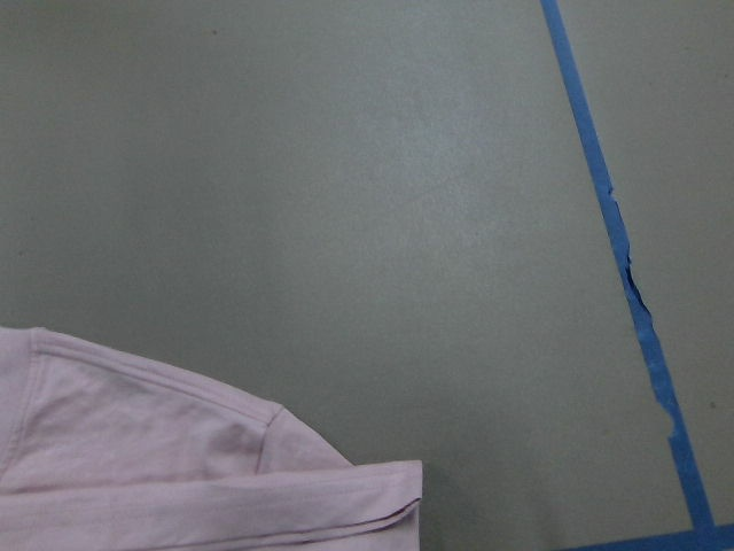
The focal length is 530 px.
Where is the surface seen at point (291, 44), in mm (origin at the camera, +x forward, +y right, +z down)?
(336, -49, -146)

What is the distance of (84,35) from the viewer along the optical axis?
1.124ft

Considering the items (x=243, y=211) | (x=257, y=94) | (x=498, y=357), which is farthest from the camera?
(x=257, y=94)

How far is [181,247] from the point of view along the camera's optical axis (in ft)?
0.955

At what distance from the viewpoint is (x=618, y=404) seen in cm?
25.9

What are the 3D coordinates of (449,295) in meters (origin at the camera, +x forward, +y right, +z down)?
(0.279, 0.042, 0.012)

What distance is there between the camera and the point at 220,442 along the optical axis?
256mm

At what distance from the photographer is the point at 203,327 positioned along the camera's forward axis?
27.6cm

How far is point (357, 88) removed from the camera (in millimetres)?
324

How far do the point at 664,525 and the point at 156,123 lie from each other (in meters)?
0.342

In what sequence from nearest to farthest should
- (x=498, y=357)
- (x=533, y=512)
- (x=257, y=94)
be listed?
(x=533, y=512) < (x=498, y=357) < (x=257, y=94)

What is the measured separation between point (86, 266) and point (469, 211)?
21.2cm

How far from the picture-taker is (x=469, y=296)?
0.279 meters

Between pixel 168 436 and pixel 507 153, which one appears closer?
pixel 168 436

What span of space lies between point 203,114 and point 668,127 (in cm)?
27.5

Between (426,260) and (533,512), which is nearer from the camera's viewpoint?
(533,512)

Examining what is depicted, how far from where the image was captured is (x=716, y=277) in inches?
10.96

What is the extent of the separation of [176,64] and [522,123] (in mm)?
217

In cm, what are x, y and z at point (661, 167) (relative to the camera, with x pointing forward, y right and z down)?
(30.0, 16.6, -6.1)

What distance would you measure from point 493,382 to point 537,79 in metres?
0.186

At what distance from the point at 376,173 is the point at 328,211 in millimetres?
36

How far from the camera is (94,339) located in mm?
276

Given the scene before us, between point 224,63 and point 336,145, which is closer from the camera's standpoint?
point 336,145
